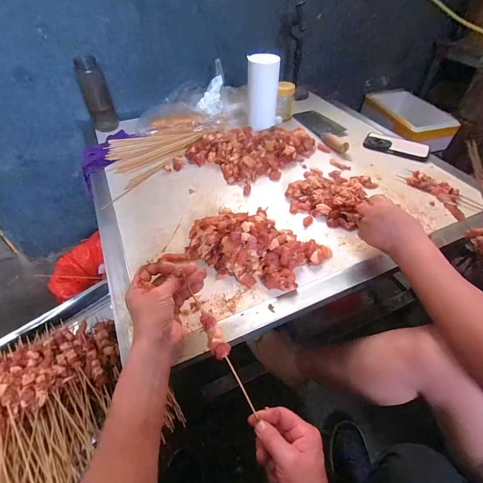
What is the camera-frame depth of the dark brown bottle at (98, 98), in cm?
83.1
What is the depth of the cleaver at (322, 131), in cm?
86.3
